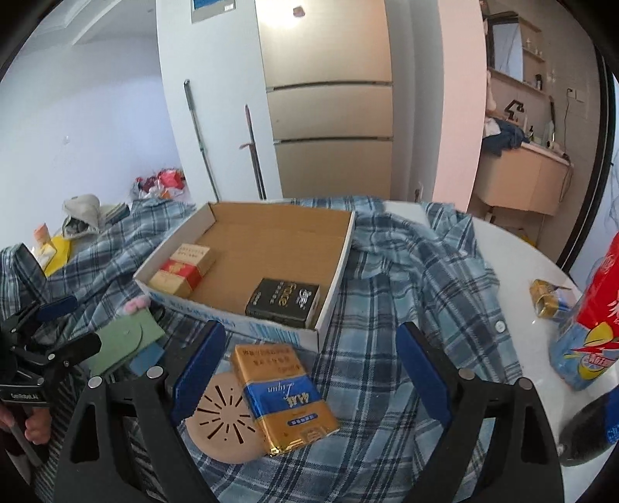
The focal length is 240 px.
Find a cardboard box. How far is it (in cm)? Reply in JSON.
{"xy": [256, 242], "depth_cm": 33.6}
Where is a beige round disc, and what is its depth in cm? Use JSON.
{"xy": [222, 428], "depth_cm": 13.8}
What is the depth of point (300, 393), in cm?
15.3
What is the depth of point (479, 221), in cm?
35.0
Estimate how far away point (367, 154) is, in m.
0.942
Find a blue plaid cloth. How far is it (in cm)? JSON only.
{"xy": [407, 271], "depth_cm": 26.2}
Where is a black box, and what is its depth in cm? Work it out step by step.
Position in the image: (280, 301)
Edges: (251, 296), (316, 308)
Apparent size = √((316 − 251)² + (308 − 296)²) = 66 px
Real size ≈ 6.7 cm
Depth = focal length × real size / apparent size = 240 × 6.7 / 66 = 24.4 cm
